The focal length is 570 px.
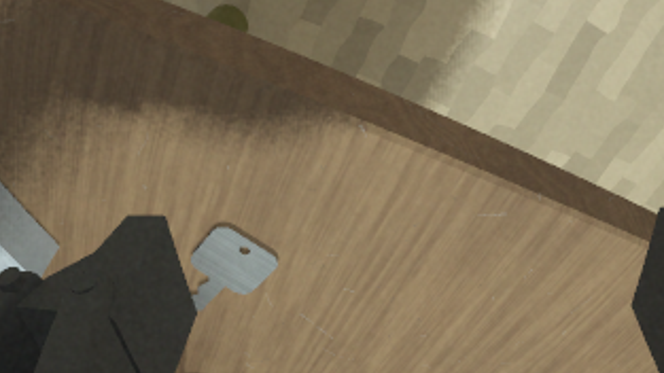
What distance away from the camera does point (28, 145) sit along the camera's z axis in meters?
0.184

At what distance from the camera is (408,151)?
0.171 m

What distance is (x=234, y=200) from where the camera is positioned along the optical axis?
189 millimetres

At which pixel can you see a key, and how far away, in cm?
(230,263), 20.3 cm

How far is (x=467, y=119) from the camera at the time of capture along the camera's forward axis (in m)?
1.183

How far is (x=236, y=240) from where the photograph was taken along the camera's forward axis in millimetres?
196
